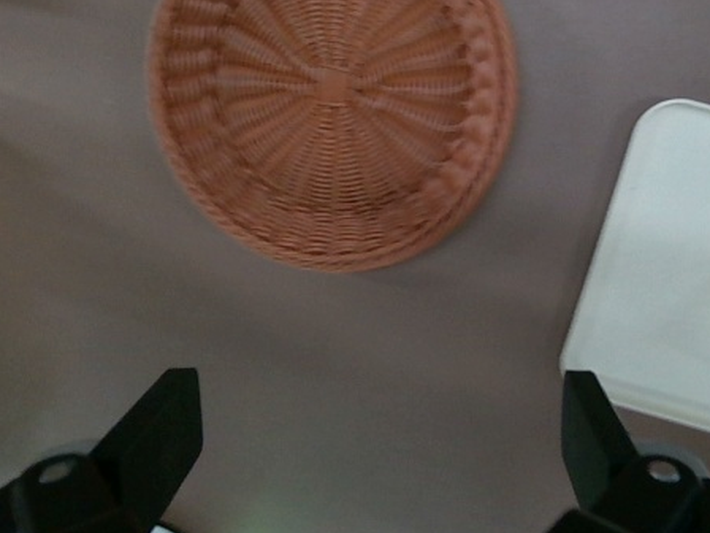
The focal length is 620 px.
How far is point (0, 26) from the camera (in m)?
0.557
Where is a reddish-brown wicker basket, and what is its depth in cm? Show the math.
Location: (335, 59)
Opposite edges: (151, 78), (515, 78)
Apparent span = 515 - 151 = 364 px
Real span ~ 28.7 cm
Depth = focal length * real span / apparent span = 620 * 28.7 / 364 = 48.9 cm
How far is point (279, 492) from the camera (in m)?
0.606
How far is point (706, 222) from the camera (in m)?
0.503
